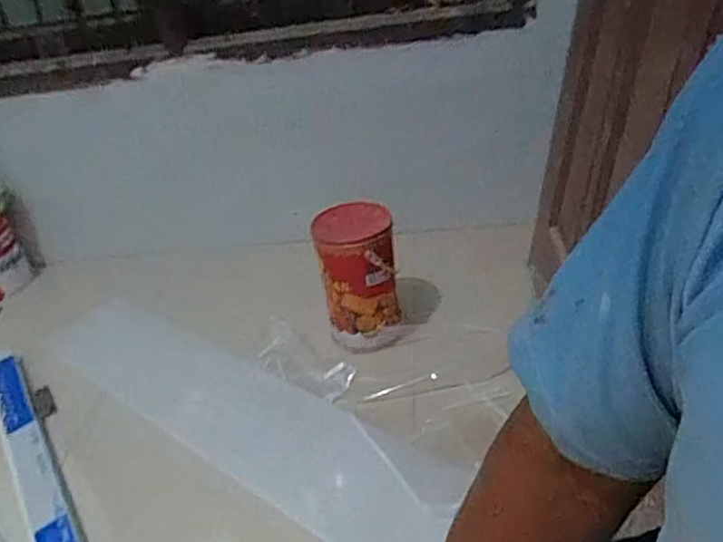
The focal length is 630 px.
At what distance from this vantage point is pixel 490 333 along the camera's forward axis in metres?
1.23

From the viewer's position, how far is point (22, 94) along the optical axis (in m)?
1.45

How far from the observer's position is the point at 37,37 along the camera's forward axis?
1440 millimetres

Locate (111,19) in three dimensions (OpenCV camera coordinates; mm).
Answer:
(-509, -511, 1289)

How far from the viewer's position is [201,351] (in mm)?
1285

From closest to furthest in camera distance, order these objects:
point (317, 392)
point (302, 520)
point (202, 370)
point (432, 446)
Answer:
point (302, 520), point (432, 446), point (317, 392), point (202, 370)

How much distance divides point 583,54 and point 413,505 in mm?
743

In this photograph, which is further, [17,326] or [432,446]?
[17,326]

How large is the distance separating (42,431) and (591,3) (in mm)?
1164

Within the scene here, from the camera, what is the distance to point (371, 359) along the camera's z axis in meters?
1.19

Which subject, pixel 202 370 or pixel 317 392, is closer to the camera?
pixel 317 392

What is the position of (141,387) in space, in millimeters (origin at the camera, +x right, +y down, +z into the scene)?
(-418, 222, 1206)

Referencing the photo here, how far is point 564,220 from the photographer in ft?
3.68

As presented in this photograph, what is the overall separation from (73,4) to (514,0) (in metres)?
0.89

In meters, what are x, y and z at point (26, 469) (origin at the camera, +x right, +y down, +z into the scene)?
(-0.542, 0.321, 1.027)

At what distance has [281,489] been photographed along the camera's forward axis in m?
0.95

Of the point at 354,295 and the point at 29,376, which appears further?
the point at 29,376

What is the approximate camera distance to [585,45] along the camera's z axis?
3.319ft

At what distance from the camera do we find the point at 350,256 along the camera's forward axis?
3.596 ft

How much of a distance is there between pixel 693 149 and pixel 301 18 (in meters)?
1.30

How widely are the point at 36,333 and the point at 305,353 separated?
1.874ft

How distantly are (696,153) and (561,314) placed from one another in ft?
0.51

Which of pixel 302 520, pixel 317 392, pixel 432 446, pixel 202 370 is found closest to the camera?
pixel 302 520
